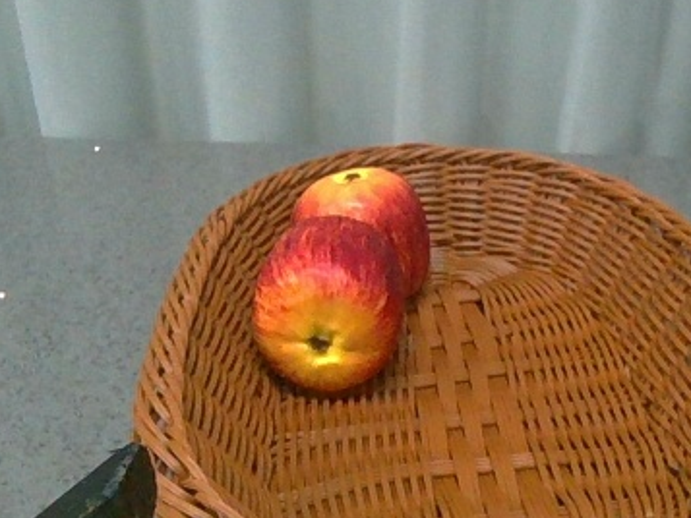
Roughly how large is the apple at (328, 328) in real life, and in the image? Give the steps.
Physical span ≈ 7.7 cm
Edge pixels: (328, 215), (328, 393)
Span in pixels = 393 - 215 = 178 px
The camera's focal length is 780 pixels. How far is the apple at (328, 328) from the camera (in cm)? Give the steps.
Distance from the camera = focal length * physical span / span in pixels = 780 * 7.7 / 178 = 33.7 cm
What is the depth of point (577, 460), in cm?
30.4
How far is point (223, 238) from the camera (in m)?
0.36
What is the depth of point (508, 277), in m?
0.43
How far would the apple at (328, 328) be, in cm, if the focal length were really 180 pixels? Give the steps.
Distance from the camera = focal length * physical span / span in pixels = 180 * 7.7 / 178 = 7.8 cm
